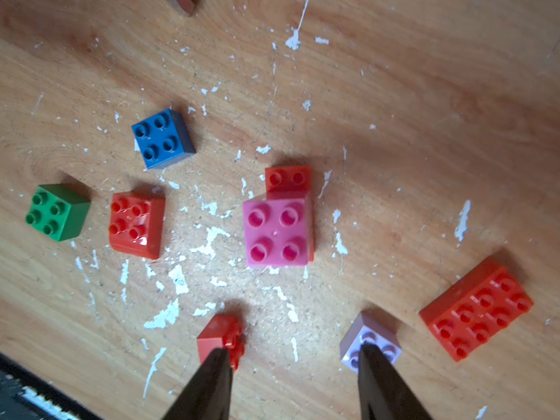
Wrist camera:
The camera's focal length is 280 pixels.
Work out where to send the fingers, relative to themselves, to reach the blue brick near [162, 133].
left by 9.7 centimeters, up by 3.8 centimeters and forward by 13.9 centimeters
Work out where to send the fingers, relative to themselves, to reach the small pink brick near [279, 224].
left by 0.9 centimeters, up by 1.3 centimeters and forward by 6.3 centimeters
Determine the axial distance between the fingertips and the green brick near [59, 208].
12.5 centimeters
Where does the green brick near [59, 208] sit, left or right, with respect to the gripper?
left
